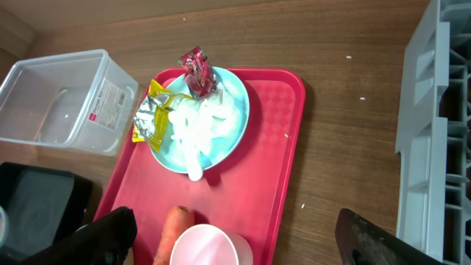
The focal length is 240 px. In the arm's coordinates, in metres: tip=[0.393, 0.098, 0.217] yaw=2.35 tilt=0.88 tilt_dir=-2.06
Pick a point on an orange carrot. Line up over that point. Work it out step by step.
Orange carrot: at (180, 216)
Spot straight below the gripper: (297, 228)
Offset right in the image ≈ -0.144 m
Offset up in the image ≈ 0.014 m
Image right, in the arm's axes = (cos(yaw), sin(yaw)) = (cos(2.35), sin(2.35)) = (-0.703, 0.711)
Image up, in the arm's axes = (-sin(yaw), cos(yaw)) = (-0.711, -0.703)
Move = offset right × image right + offset up × image up = -0.144 × (-0.703, 0.711) + 0.014 × (-0.711, -0.703) = (0.091, -0.112) m
Goal = tip + move = (0.393, 0.098) + (0.091, -0.112) = (0.484, -0.014) m
Distance to move = √(0.091² + (-0.112)²) = 0.144 m
Already lined up (within 0.02 m)? 0.144 ≥ 0.02, so no
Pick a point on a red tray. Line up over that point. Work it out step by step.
Red tray: at (236, 198)
Spot straight below the gripper: (297, 228)
Offset right in the image ≈ -0.078 m
Offset up in the image ≈ 0.039 m
Image right, in the arm's axes = (cos(yaw), sin(yaw)) = (cos(2.35), sin(2.35)) = (-0.703, 0.711)
Image up, in the arm's axes = (-sin(yaw), cos(yaw)) = (-0.711, -0.703)
Move = offset right × image right + offset up × image up = -0.078 × (-0.703, 0.711) + 0.039 × (-0.711, -0.703) = (0.027, -0.083) m
Goal = tip + move = (0.393, 0.098) + (0.027, -0.083) = (0.420, 0.015) m
Distance to move = √(0.027² + (-0.083)²) = 0.087 m
Already lined up (within 0.02 m)? 0.087 ≥ 0.02, so no
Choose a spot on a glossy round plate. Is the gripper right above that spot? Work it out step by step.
Glossy round plate: at (169, 155)
Spot straight below the gripper: (297, 228)
Offset right in the image ≈ -0.192 m
Offset up in the image ≈ 0.111 m
Image right, in the arm's axes = (cos(yaw), sin(yaw)) = (cos(2.35), sin(2.35)) = (-0.703, 0.711)
Image up, in the arm's axes = (-sin(yaw), cos(yaw)) = (-0.711, -0.703)
Move = offset right × image right + offset up × image up = -0.192 × (-0.703, 0.711) + 0.111 × (-0.711, -0.703) = (0.056, -0.215) m
Goal = tip + move = (0.393, 0.098) + (0.056, -0.215) = (0.449, -0.117) m
Distance to move = √(0.056² + (-0.215)²) = 0.222 m
Lined up (within 0.02 m)? 0.222 ≥ 0.02, so no
